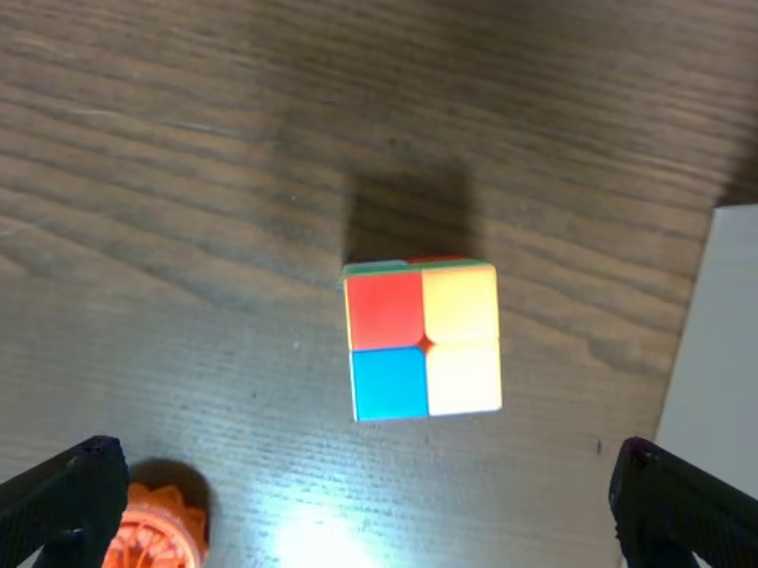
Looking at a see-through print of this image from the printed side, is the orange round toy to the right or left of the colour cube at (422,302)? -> left
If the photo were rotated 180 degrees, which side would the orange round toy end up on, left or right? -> right
